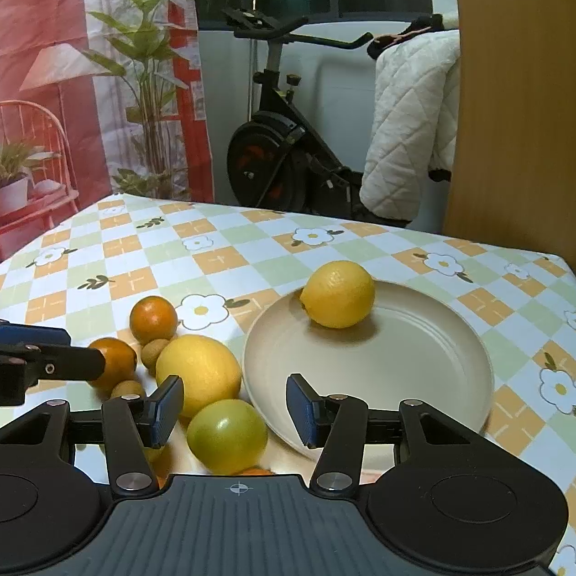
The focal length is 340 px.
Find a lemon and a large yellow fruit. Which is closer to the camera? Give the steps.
Lemon: at (338, 295), depth ≈ 25.9 cm
Large yellow fruit: at (197, 372), depth ≈ 20.8 cm
Comparison: 20.8 < 25.9
Closer: large yellow fruit
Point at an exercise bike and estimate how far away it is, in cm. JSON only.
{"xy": [277, 166], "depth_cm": 121.5}
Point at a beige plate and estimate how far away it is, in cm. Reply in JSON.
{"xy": [424, 374], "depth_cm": 23.3}
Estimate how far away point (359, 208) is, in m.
1.054
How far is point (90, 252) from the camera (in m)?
0.460
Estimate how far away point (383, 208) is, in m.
0.767
